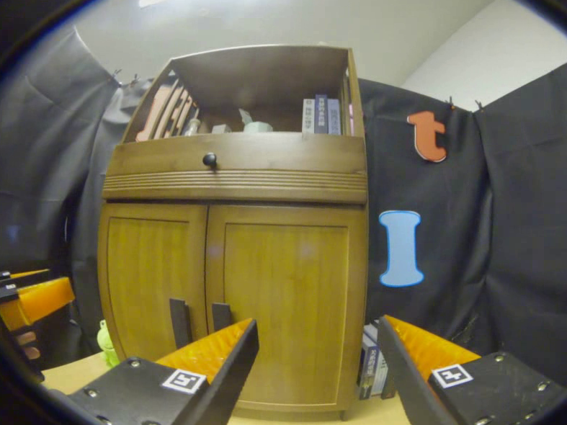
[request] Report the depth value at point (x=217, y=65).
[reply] 0.654m, roughly.
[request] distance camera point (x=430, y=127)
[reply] Looks like 0.920m.
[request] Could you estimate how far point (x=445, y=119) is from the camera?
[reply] Point (x=445, y=119) sits about 0.923m away.
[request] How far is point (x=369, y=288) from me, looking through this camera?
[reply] It's about 0.775m away.
